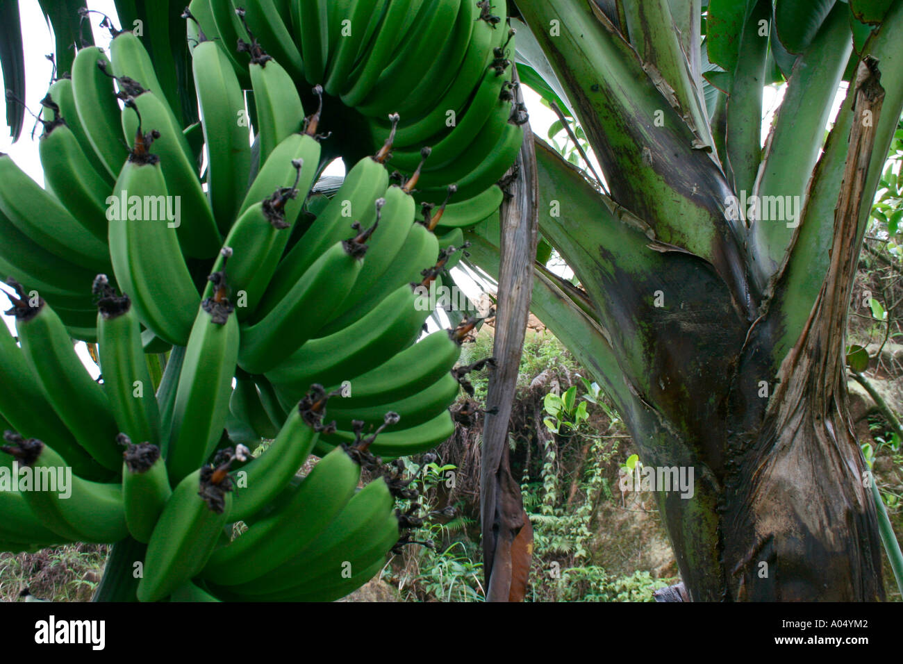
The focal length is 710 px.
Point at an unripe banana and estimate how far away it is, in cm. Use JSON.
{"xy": [204, 384], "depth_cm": 46.4}
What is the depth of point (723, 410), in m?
0.652
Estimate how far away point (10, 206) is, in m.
0.524
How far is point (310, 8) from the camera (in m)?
0.585
